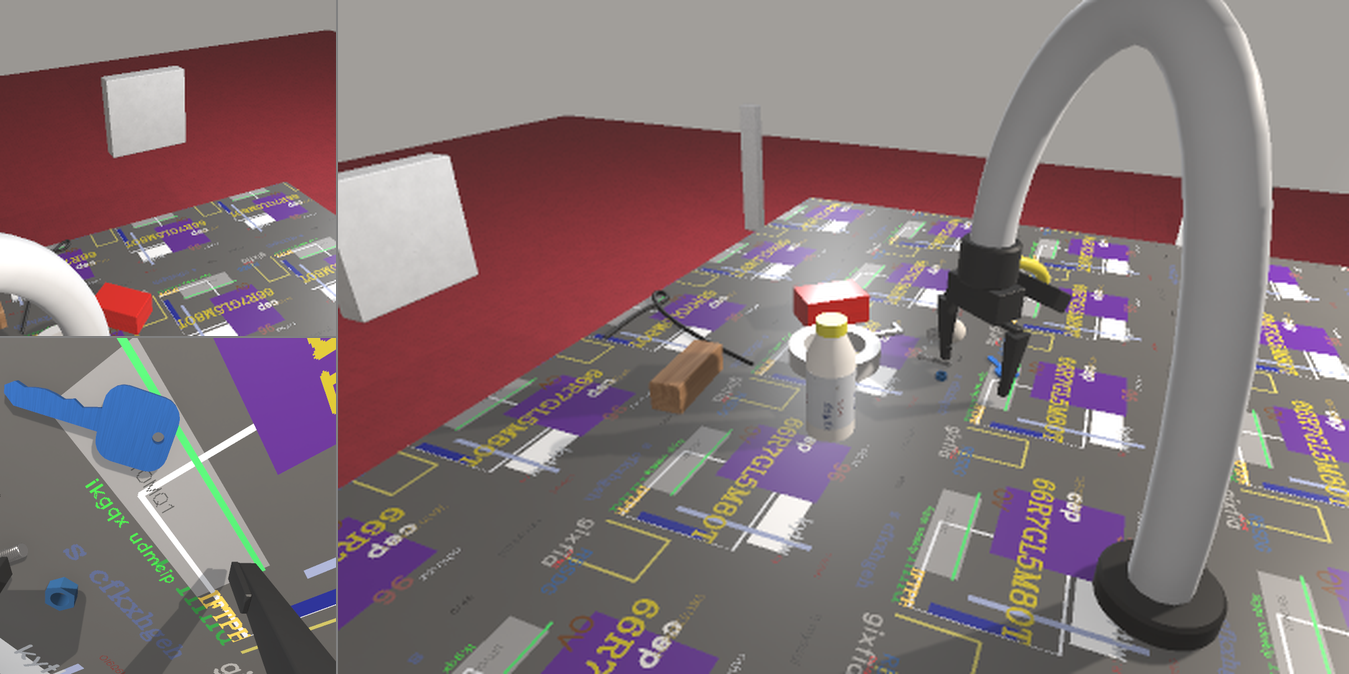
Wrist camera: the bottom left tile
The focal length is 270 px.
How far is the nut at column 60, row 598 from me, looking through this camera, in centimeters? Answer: 12.1 centimeters
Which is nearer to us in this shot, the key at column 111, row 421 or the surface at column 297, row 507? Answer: the key at column 111, row 421
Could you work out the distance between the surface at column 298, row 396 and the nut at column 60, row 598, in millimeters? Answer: 124 millimeters
